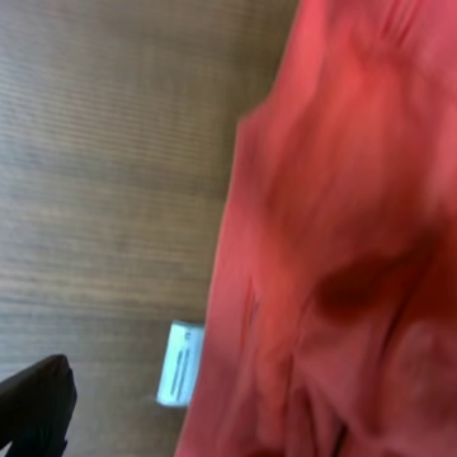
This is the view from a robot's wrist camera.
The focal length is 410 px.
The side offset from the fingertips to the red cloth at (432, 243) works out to 7.2 cm right.
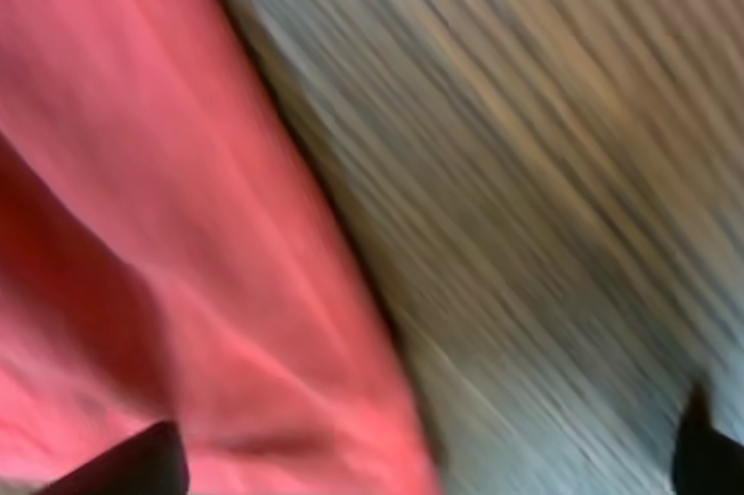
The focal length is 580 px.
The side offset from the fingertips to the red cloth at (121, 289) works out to 5.5 cm left.
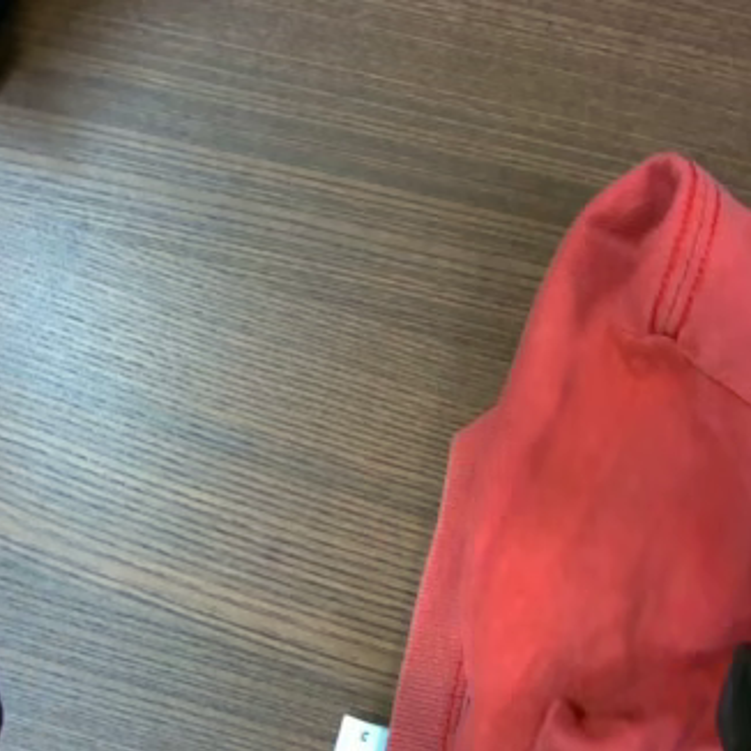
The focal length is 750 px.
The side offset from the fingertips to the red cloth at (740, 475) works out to 9.7 cm right.
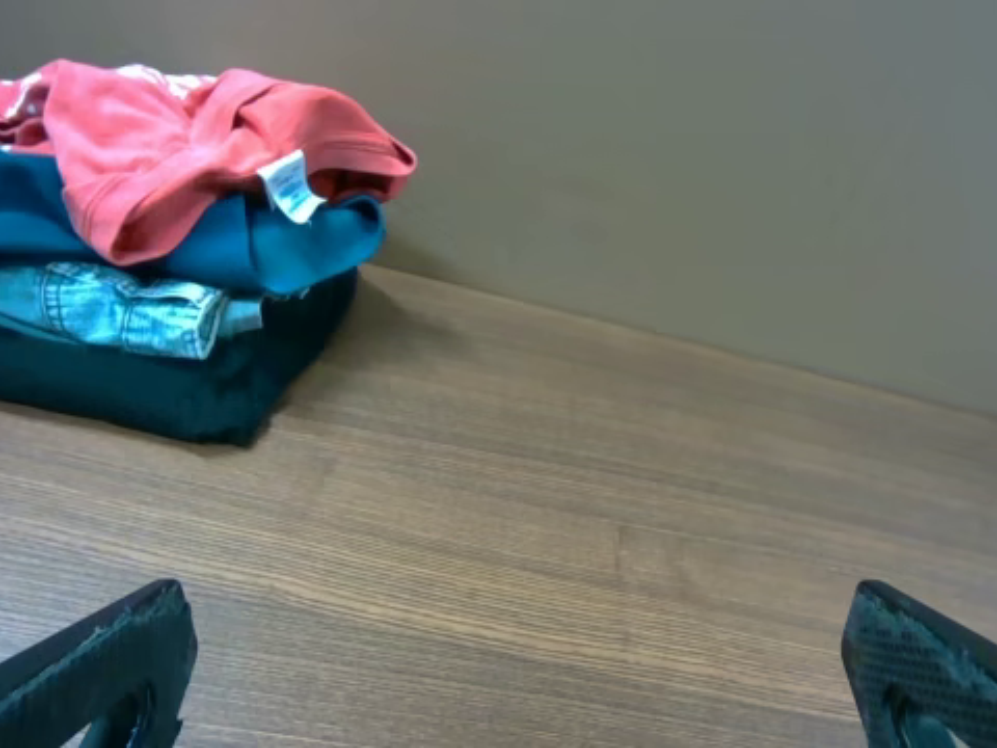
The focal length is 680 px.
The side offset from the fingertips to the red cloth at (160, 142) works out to 20.3 cm left.
